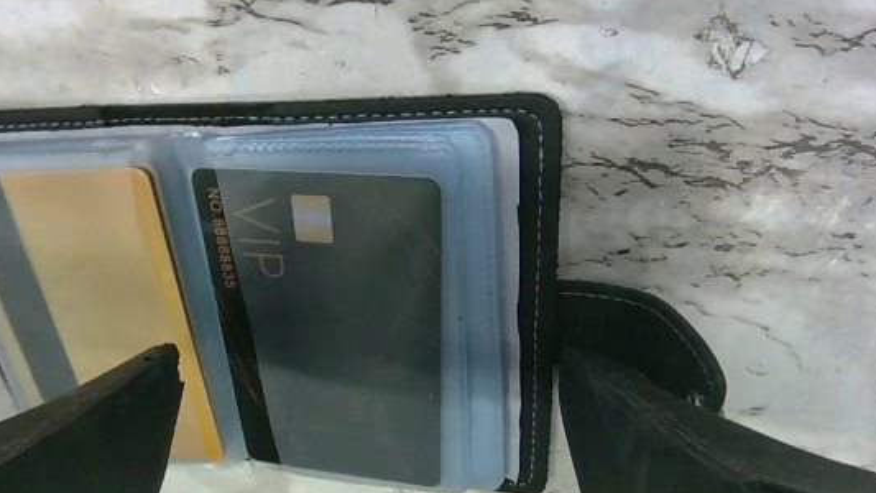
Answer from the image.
Q1. how wide would u say the dark card at pixel (x=324, y=258) is
(Unit: m) Format: JSON
A1. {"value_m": 0.05}

Q2. Looking at this photo, what's the depth of the card holder at pixel (x=474, y=160), in m? Format: JSON
A2. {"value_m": 0.12}

Q3. Let me know the depth of the dark card at pixel (x=324, y=258). (Unit: m) Format: JSON
A3. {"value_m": 0.14}

Q4. dist the dark card at pixel (x=324, y=258) to the card holder at pixel (x=474, y=160), in m? Format: JSON
A4. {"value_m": 0.04}

